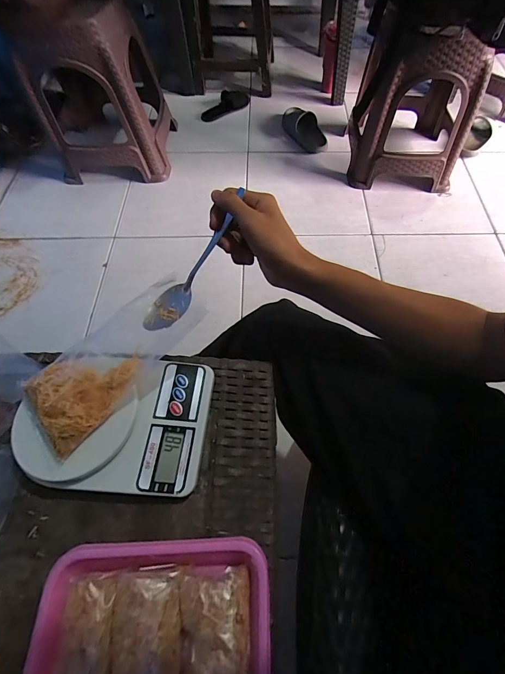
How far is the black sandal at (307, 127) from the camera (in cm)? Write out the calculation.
Endpoints: (291, 107), (315, 154)
Actual size: about 19.8 cm
Size in the image = sqrt((315 - 291)^2 + (154 - 107)^2) = 53 px
Focal length: about 350 px
Depth = focal length * actual size / size in the image = 350 * 19.8 / 53 = 130.8 cm
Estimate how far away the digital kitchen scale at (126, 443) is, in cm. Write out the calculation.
Endpoints: (11, 429), (206, 429)
Actual size: about 19.9 cm
Size in the image = 206 - 11 = 195 px
Depth = focal length * actual size / size in the image = 350 * 19.9 / 195 = 35.7 cm
